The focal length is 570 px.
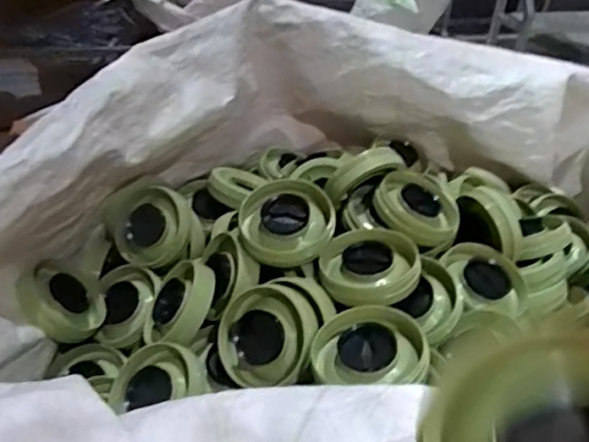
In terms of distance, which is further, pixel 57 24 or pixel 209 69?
pixel 57 24

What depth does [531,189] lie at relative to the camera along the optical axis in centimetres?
124.8

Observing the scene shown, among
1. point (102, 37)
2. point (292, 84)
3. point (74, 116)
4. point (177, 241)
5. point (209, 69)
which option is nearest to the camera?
point (74, 116)

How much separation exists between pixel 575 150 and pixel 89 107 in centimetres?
106.7

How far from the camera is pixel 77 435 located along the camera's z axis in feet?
1.526

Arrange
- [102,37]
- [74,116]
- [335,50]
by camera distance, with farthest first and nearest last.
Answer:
[102,37], [335,50], [74,116]

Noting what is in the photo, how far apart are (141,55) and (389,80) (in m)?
0.480

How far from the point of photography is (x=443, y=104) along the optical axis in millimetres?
1157

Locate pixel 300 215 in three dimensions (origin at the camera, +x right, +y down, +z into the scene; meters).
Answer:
(0.009, -0.008, 0.792)

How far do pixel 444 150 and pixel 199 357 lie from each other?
72.3 centimetres

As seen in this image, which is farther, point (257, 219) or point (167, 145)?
point (167, 145)

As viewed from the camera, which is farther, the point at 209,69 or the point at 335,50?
the point at 335,50

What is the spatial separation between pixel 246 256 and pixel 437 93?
1.919 ft

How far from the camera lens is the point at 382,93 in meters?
1.153

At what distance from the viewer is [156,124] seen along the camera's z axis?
93.4 centimetres

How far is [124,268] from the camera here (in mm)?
906

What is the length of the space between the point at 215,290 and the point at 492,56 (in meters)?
0.769

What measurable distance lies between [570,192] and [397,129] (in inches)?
18.00

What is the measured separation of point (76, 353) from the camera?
0.848m

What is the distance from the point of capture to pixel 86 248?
987 mm

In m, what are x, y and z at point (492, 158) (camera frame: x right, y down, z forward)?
(0.420, -0.132, 1.220)

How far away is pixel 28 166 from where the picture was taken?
2.229 ft

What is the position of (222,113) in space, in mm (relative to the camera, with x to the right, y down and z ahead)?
(-133, -196, 1044)
